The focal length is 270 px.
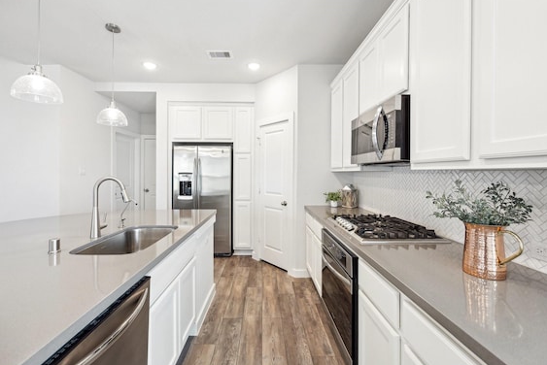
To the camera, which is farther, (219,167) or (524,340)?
(219,167)

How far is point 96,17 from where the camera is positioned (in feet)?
7.84

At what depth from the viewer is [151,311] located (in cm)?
121

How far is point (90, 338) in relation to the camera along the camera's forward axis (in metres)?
0.74

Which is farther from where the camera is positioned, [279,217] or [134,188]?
[134,188]

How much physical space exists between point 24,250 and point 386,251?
1789 millimetres

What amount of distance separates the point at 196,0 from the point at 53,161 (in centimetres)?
288

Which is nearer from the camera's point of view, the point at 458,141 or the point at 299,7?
the point at 458,141

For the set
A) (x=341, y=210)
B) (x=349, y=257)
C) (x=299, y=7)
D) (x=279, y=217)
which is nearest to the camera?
(x=349, y=257)

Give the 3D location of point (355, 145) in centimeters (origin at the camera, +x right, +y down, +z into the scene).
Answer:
(71, -33, 236)

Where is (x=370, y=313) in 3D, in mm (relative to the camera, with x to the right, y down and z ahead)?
(489, 661, 1381)

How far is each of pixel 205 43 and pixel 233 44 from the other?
31 cm

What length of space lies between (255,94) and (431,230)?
3.20 m

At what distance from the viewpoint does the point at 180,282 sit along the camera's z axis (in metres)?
1.65

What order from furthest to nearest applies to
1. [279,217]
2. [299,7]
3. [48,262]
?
[279,217], [299,7], [48,262]

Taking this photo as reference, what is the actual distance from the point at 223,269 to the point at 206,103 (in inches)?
99.8

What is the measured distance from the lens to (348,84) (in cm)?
265

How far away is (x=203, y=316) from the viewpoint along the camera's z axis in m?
2.30

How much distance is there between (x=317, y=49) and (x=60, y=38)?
9.15 feet

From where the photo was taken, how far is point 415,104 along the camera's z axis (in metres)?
1.47

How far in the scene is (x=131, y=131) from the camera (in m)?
5.24

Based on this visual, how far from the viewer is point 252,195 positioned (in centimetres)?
421

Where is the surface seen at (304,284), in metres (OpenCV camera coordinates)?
(0.36, 1.20, 3.16)
